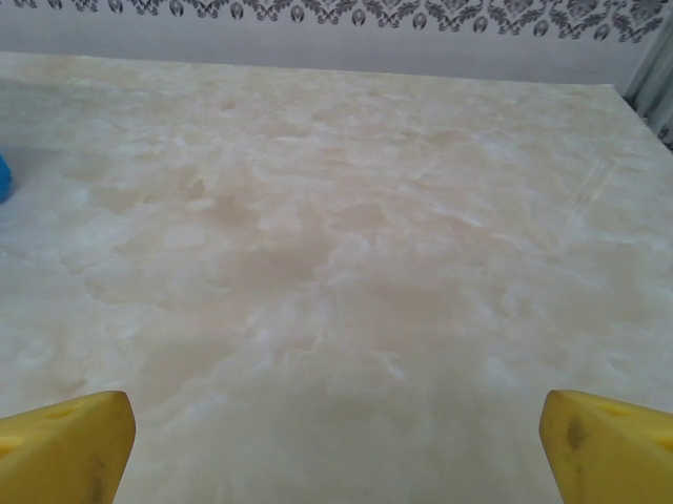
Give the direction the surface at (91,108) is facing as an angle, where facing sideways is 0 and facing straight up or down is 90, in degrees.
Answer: 90
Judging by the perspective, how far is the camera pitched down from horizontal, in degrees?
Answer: 47
